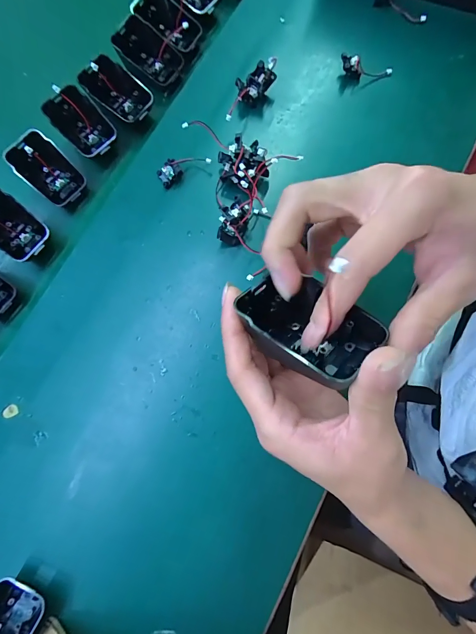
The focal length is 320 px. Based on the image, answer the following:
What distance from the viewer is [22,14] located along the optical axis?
35.59 inches

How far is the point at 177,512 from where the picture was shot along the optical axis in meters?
0.26

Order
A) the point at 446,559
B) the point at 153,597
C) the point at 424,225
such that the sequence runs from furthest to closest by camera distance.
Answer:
the point at 153,597 > the point at 446,559 > the point at 424,225

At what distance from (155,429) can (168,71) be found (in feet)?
1.26

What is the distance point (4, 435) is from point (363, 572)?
32.8 centimetres

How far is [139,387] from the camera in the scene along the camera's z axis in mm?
278

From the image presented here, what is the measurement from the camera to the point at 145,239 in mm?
315

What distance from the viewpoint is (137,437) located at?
26.9 centimetres

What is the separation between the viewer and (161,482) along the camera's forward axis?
26.2 centimetres

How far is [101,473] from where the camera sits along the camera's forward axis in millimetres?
264

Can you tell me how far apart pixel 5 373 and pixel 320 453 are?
0.28 metres

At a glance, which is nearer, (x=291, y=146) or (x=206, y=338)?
(x=206, y=338)

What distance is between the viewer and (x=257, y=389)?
171 mm

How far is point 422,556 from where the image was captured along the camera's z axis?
0.629 ft

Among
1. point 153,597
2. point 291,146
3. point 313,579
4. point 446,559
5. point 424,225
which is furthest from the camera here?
point 291,146

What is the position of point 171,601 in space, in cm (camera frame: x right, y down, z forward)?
(-5.0, 21.2, 24.2)

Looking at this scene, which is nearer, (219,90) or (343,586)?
(343,586)

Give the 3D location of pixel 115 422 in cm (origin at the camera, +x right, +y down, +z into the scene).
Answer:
(-10.3, 8.9, 27.2)

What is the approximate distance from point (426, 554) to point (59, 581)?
0.26 m

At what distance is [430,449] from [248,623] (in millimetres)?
223

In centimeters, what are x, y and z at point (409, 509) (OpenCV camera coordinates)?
(10.1, 11.4, 19.2)

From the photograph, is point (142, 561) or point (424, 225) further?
point (142, 561)

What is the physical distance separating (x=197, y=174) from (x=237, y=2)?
0.848 ft
